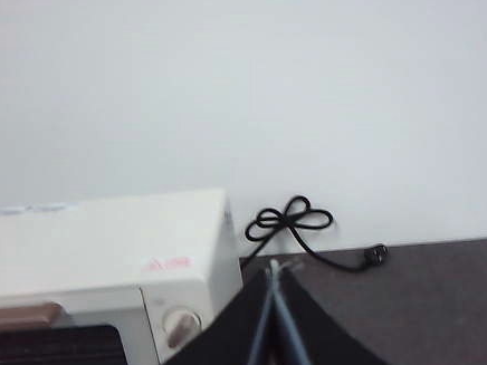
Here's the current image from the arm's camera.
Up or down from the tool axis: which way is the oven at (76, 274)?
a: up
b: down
b
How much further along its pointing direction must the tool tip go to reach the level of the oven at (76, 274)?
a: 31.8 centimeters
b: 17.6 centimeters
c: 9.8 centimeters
a
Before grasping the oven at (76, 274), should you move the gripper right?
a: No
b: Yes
a
